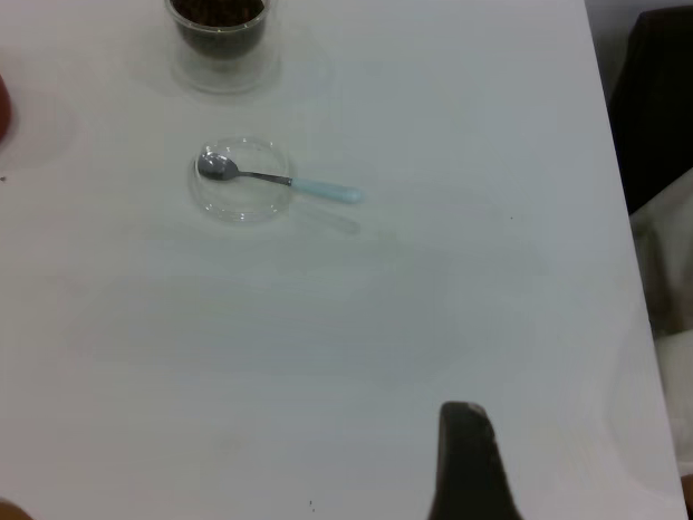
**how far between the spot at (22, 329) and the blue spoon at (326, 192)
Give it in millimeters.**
around 250 mm

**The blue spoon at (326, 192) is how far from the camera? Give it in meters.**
around 0.561 m

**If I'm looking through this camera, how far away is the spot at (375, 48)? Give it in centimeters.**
around 65.4 cm

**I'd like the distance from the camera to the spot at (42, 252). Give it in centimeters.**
around 50.9 cm

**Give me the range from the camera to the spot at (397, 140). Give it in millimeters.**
around 600 mm

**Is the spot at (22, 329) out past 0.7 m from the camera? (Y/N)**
N

